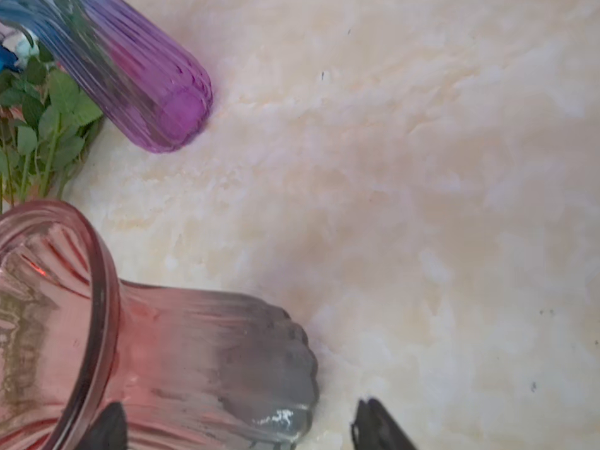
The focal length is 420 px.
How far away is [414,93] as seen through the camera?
1.162ft

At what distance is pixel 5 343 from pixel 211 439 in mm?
108

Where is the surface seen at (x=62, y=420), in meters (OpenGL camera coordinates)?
(-0.068, -0.052, -0.116)

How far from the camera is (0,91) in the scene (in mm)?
481

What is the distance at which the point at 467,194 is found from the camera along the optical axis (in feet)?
1.036

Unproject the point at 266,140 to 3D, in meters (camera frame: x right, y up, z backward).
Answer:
(-0.034, 0.075, -0.395)

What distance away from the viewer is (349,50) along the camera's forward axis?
39.2cm

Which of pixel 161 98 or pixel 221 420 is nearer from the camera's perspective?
pixel 221 420

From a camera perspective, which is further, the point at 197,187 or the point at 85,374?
the point at 197,187

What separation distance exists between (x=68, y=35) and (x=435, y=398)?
1.159 ft

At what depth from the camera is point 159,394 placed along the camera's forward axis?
0.183m

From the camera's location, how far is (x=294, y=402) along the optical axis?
0.878ft

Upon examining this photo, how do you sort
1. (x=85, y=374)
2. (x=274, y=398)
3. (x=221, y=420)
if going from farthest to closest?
(x=274, y=398)
(x=221, y=420)
(x=85, y=374)

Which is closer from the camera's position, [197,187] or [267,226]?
[267,226]

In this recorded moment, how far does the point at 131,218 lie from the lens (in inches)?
16.79

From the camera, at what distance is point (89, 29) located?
304 millimetres

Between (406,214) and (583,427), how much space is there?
0.475 feet

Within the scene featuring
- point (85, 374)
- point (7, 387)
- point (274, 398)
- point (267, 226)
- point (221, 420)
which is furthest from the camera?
point (267, 226)

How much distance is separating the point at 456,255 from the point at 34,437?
0.259m

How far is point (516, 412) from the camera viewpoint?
0.269 m

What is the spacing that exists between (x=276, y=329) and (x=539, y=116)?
0.226m

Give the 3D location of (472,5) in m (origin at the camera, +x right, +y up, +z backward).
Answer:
(0.140, 0.171, -0.361)

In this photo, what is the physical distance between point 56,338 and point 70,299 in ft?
0.059
